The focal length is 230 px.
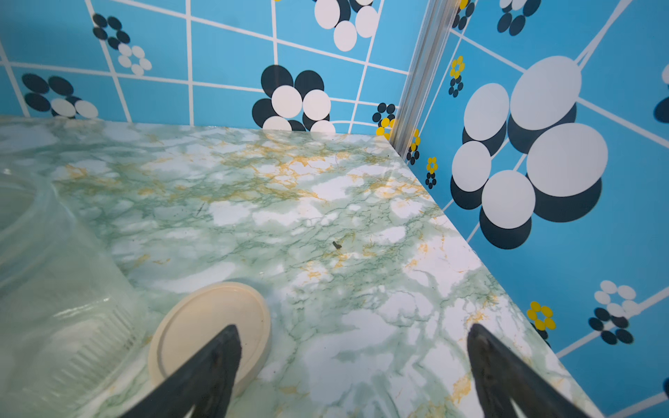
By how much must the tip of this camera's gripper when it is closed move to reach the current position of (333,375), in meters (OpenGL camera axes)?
(-0.012, -0.077, -0.092)

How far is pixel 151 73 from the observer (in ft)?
1.192

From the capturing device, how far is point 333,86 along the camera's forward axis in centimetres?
45.6

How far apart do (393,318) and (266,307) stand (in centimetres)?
12.2

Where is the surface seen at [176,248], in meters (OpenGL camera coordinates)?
(-0.176, -0.042, -0.239)

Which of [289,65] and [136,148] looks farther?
[289,65]

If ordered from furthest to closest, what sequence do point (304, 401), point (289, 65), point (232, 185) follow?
point (289, 65)
point (232, 185)
point (304, 401)

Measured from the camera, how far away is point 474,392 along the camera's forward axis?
19.9 centimetres

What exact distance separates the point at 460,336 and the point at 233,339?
0.222m

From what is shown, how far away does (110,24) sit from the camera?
0.320 metres

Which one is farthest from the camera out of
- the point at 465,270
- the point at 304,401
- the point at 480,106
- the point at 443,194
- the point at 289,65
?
the point at 443,194

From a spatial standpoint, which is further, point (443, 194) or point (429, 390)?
point (443, 194)

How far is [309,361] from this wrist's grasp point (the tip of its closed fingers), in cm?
12.3

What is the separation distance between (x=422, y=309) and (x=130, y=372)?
0.247 metres

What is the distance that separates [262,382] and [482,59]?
47.2 cm

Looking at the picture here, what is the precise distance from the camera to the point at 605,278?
23.9cm

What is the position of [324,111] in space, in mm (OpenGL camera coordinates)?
(-47, 179, -482)

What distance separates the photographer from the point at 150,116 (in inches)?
15.49

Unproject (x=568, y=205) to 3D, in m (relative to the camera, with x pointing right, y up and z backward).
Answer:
(0.252, -0.001, -0.266)

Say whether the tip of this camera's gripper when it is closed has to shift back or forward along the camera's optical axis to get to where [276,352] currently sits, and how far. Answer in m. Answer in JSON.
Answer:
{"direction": "forward", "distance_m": 0.096}

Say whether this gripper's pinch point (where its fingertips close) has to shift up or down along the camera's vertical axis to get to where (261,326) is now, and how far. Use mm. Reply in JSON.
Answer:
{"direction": "down", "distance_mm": 41}

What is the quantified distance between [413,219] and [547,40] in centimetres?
25.9

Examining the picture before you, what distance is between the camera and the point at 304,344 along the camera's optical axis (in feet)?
0.655

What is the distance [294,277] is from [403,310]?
4.63 inches

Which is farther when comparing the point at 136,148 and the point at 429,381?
the point at 136,148

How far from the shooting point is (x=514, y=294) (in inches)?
12.85

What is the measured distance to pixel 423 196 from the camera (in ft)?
1.333
